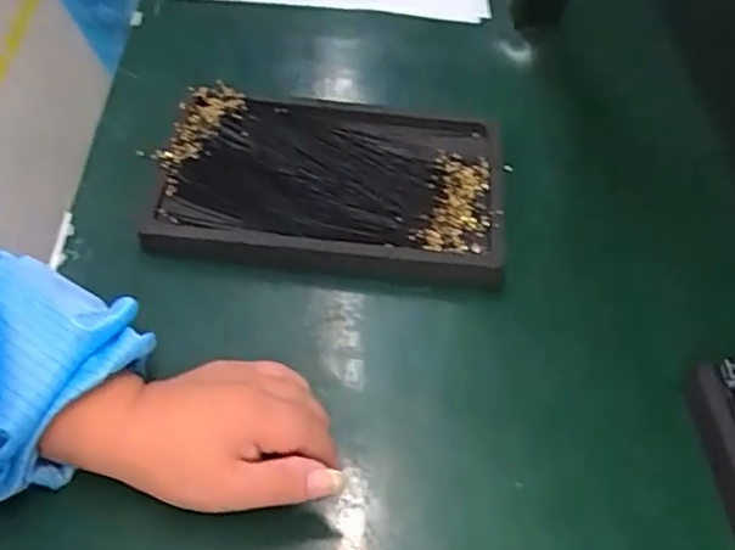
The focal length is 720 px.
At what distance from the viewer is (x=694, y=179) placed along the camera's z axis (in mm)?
866

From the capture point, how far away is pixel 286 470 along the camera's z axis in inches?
14.06

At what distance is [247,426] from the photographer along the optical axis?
0.36 metres

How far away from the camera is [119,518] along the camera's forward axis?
1.223ft

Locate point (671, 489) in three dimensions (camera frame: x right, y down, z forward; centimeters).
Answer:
(16.7, 11.8, 39.4)

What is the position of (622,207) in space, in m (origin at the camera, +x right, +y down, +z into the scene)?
(0.307, -0.081, 0.862)

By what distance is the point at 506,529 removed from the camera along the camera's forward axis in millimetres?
383

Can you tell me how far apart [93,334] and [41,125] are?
7.035 ft

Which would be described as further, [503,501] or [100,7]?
[100,7]

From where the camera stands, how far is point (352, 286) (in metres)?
0.48

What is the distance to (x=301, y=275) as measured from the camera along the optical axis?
1.568 feet

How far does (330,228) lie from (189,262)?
97mm

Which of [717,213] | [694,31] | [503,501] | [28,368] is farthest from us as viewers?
[694,31]

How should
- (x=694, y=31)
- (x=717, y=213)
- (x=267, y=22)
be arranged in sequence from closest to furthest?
(x=267, y=22) < (x=717, y=213) < (x=694, y=31)

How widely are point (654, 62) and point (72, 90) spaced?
1702mm

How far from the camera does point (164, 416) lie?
356mm

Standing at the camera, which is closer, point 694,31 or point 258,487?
point 258,487

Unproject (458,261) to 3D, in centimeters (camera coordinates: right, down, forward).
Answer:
(6.0, -0.9, 47.6)

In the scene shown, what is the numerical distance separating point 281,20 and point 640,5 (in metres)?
0.77

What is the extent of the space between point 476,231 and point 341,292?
0.10 meters

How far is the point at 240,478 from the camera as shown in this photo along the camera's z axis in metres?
0.35

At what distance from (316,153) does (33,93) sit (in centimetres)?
198.6

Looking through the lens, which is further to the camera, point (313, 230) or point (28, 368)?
point (313, 230)
